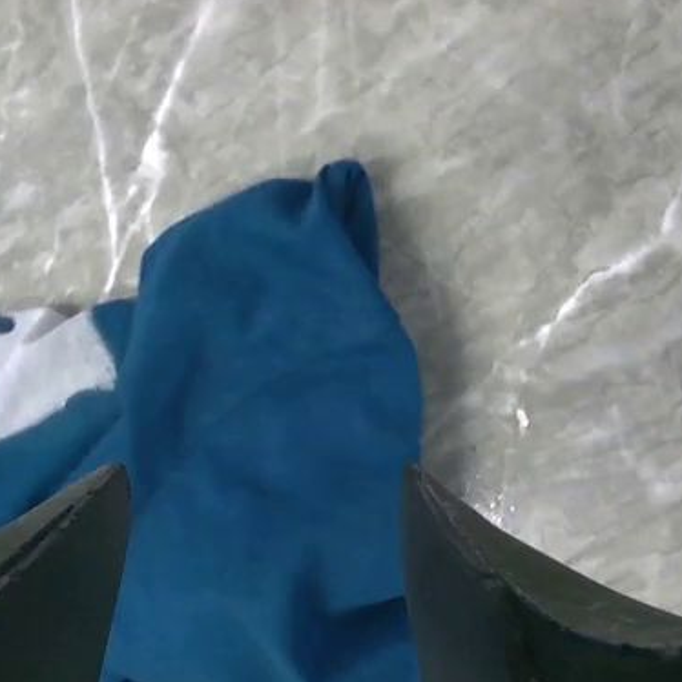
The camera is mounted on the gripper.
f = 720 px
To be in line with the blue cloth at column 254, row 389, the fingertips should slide 0.007 m to the left.
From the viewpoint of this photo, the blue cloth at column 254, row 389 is 0.267 m away.
